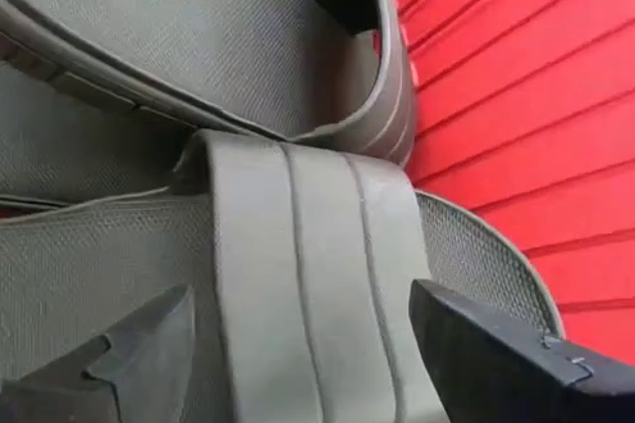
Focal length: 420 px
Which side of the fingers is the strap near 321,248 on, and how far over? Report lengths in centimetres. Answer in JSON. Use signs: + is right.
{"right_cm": 0.6}
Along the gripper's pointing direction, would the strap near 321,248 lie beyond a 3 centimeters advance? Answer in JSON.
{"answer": false}
